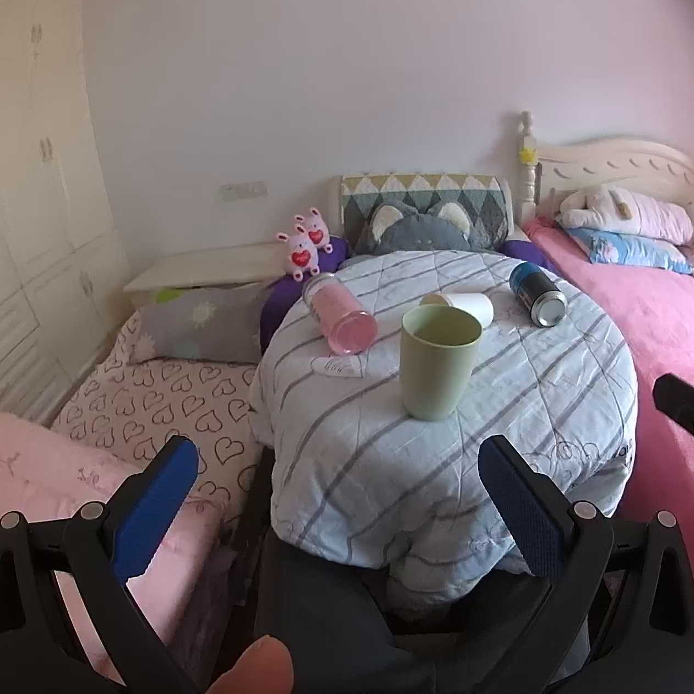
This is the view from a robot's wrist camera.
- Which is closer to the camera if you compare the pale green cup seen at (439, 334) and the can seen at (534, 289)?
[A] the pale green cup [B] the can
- A
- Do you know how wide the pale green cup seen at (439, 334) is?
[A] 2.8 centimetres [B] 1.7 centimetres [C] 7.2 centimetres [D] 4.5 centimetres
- C
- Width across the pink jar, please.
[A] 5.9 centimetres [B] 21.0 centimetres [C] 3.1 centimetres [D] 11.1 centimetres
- A
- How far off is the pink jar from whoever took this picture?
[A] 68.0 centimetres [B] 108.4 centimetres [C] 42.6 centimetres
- C
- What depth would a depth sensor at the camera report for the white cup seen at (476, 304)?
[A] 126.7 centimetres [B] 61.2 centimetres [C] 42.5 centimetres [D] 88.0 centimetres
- C
